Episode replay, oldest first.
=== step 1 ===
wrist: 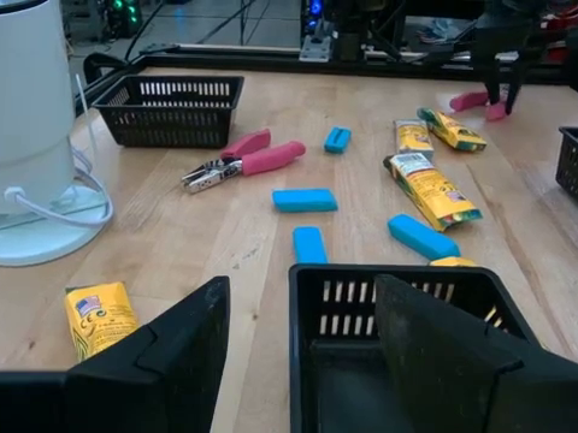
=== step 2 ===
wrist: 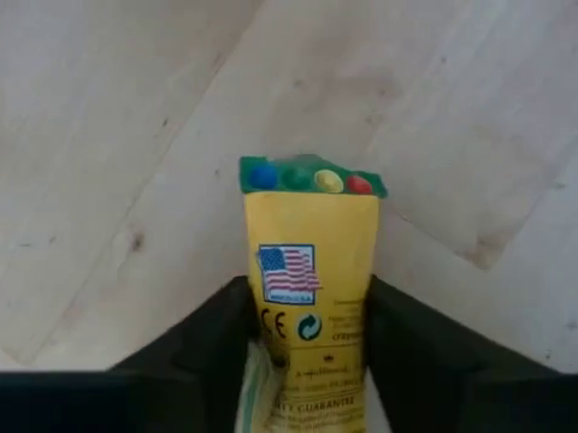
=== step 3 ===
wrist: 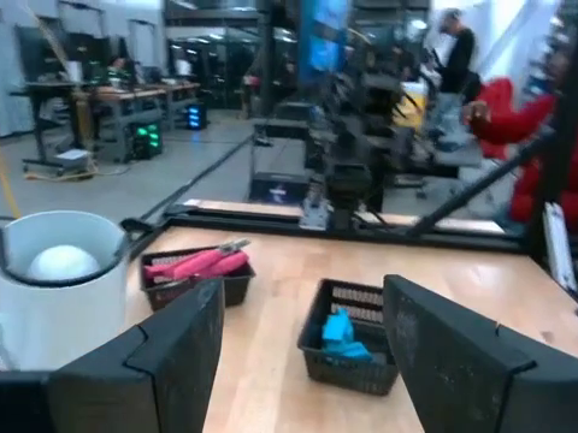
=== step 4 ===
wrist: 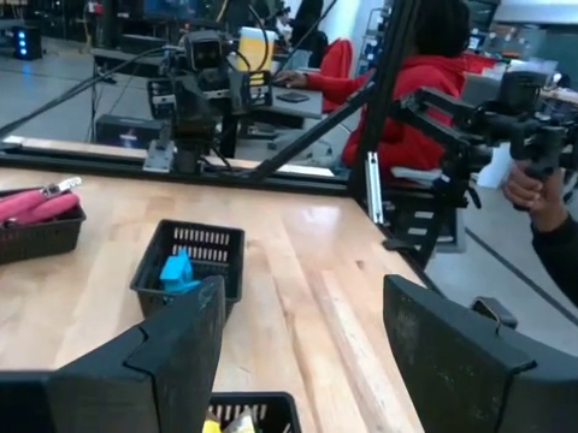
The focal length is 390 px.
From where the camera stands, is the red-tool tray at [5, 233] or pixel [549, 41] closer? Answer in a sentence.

The red-tool tray at [5, 233] is nearer the lens.

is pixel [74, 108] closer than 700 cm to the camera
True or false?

True

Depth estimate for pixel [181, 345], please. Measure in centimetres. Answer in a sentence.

It's roughly 6.9 cm from the lens.

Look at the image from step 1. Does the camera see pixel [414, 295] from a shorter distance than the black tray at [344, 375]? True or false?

True

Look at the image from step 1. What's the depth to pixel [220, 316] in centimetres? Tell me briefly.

Around 8.9 cm.

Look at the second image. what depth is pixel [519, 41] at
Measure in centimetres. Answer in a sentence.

It's 10.3 cm away.

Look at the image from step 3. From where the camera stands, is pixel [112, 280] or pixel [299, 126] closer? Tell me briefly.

Going with pixel [112, 280].

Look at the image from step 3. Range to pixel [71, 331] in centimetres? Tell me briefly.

Somewhere near 31.1 cm.

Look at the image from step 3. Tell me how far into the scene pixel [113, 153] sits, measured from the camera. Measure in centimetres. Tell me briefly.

Depth: 485.1 cm.

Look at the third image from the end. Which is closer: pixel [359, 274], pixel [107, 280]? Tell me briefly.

Pixel [359, 274].

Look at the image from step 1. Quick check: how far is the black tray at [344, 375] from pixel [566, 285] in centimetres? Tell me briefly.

Looks like 19.0 cm.

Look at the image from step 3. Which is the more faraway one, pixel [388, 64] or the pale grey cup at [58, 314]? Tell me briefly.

Probably pixel [388, 64].

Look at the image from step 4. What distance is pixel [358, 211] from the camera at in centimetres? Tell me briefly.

84.0 cm.

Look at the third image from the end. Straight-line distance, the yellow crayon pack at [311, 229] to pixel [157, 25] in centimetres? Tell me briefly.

Best guess: 7.5 cm.

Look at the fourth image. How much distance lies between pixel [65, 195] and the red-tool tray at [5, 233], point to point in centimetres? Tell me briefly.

approx 9.2 cm

